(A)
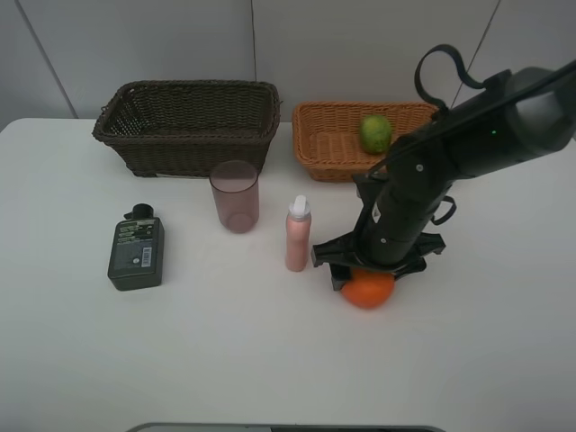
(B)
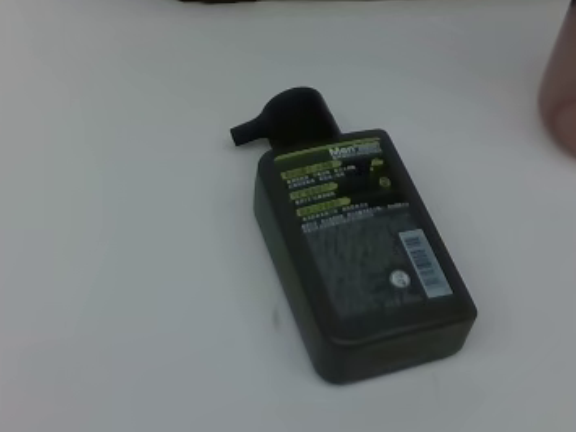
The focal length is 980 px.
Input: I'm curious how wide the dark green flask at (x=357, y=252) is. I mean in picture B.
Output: 0.067 metres
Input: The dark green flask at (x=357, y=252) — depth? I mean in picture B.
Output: 0.395 metres
